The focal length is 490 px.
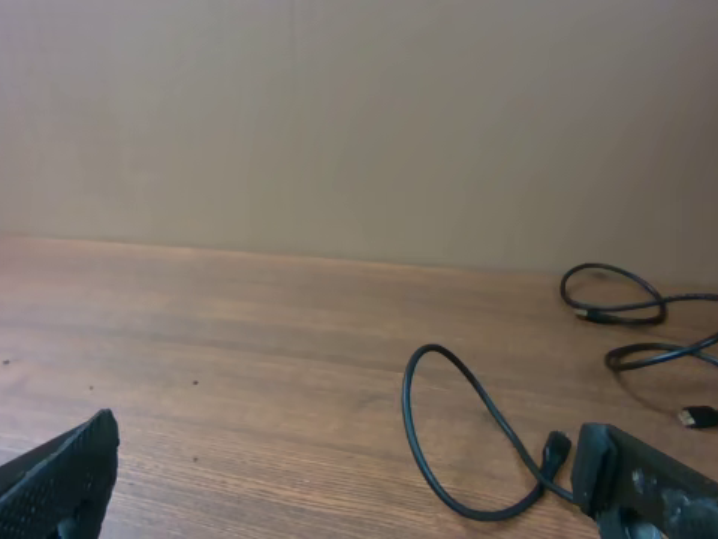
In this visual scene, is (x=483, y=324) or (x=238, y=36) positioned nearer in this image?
(x=483, y=324)

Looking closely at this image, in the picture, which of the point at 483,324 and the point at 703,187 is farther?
the point at 703,187

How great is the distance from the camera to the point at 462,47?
0.525m

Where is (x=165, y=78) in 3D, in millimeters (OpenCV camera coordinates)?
(-245, -241, 606)

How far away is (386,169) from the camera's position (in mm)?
599

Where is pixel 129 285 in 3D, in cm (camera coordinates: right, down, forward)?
(-28.2, 1.9, 58.9)

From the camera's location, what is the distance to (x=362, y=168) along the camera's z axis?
1.982ft

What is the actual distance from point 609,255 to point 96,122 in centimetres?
68.8

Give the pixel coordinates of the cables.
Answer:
[406, 403]

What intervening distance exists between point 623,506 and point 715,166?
1.896 ft

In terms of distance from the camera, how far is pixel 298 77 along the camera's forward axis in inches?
22.56

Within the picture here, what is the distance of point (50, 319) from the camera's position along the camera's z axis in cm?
51.5

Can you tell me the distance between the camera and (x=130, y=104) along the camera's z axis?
0.630 m

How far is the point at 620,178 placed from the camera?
1.803 feet

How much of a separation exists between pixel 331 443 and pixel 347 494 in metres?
0.045

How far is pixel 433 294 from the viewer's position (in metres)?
0.560

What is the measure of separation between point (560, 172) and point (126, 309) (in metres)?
0.515

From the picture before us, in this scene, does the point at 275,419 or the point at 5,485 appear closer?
the point at 5,485
